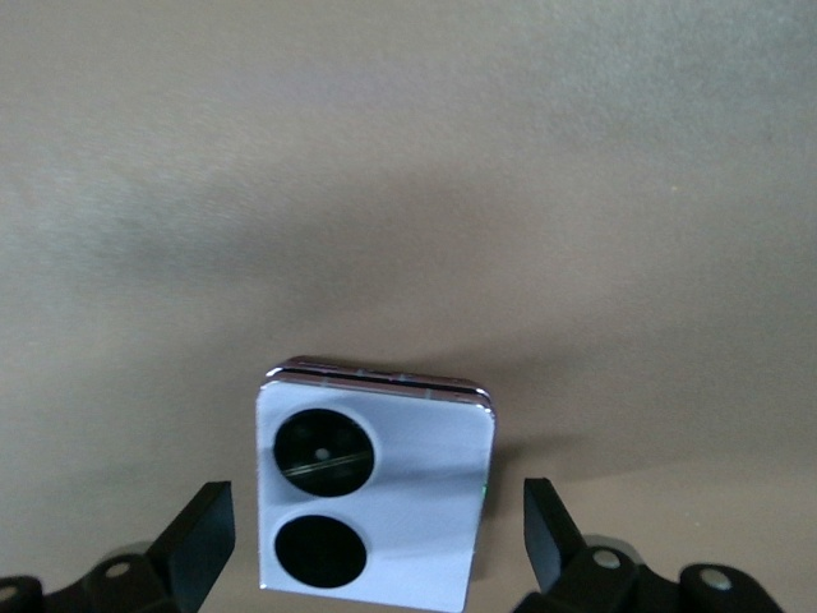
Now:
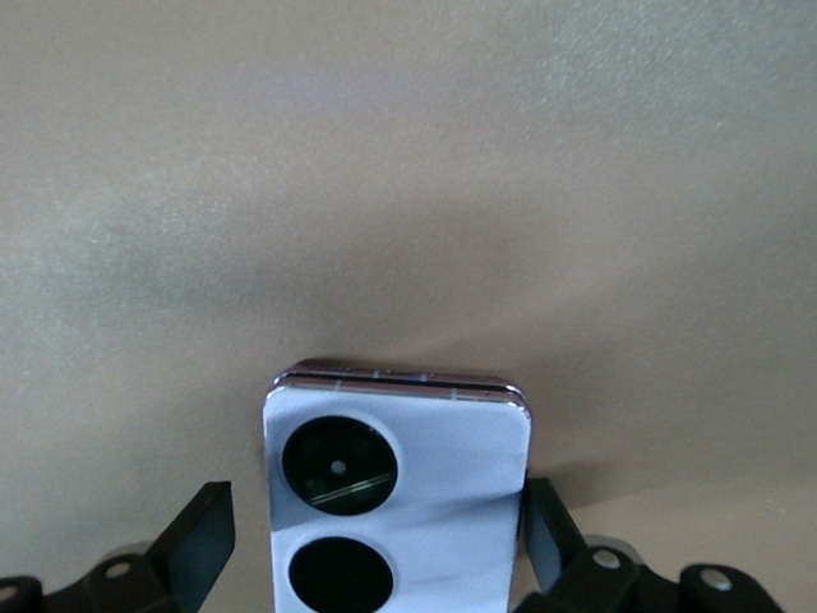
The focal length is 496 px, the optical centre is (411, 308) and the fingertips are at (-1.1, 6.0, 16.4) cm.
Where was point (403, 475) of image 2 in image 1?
[380, 463]
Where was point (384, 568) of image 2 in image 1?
[360, 545]
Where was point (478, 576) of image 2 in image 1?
[443, 554]
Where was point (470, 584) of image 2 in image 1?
[436, 561]
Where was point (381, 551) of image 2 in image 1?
[357, 529]
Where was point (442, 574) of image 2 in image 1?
[412, 551]
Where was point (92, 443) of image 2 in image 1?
[88, 411]
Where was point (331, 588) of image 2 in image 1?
[311, 559]
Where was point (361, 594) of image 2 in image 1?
[338, 567]
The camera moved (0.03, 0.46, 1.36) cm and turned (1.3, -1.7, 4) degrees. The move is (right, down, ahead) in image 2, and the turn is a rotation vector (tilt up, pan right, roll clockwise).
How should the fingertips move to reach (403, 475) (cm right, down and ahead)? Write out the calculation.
Match in image 1: (380, 463)
Lens distortion: small
Without the rotation = (380, 463) rotated by (-1.3, 1.7, -4) degrees = (406, 477)
Disparity in x = 406 - 403 = 3 px, too small to triangulate
Depth by eye ≈ 13.7 cm
Right of the camera = (x - centre x) * depth / focal length = (403 - 411) * 13.7 / 496 = -0.2 cm
Down from the camera = (y - centre y) * depth / focal length = (475 - 308) * 13.7 / 496 = 4.6 cm
Offset = (right, down, depth) - fingertips = (-0.2, 4.6, 13.7) - (-1.1, 6.0, 16.4) = (0.9, -1.4, -2.7) cm
If I closed now, would that point be between the fingertips? maybe
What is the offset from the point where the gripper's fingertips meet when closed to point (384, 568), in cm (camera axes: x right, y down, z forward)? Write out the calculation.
Match in image 1: (360, 545)
Lens distortion: small
Without the rotation = (360, 545) rotated by (-1.3, 1.7, -4) degrees = (392, 561)
Disparity in x = 392 - 384 = 8 px, too small to triangulate
Depth by eye ≈ 14.7 cm
Right of the camera = (x - centre x) * depth / focal length = (384 - 411) * 14.7 / 496 = -0.8 cm
Down from the camera = (y - centre y) * depth / focal length = (568 - 308) * 14.7 / 496 = 7.7 cm
Offset = (right, down, depth) - fingertips = (-0.8, 7.7, 14.7) - (-1.1, 6.0, 16.4) = (0.3, 1.7, -1.7) cm
If I closed now, would that point be between the fingertips? maybe
